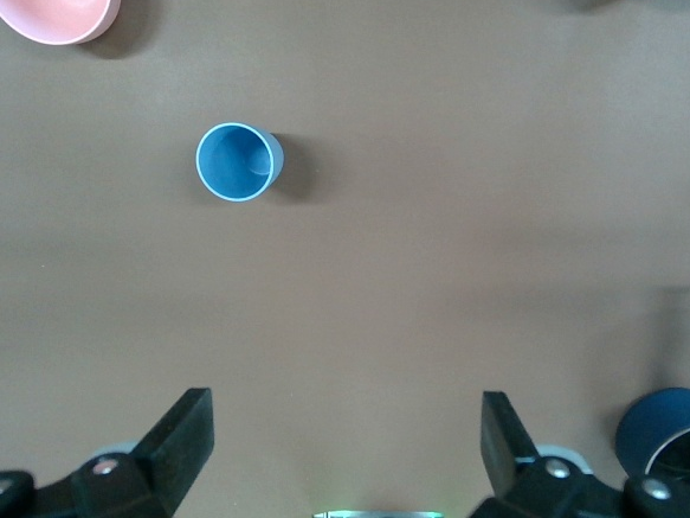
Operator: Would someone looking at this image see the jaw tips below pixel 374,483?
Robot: No.
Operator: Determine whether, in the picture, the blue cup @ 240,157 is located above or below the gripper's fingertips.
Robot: Above.
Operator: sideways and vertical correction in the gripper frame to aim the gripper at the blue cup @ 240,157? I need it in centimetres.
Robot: 15.5 cm left, 10.8 cm up.
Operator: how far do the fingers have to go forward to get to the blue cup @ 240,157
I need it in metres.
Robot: 0.403 m.
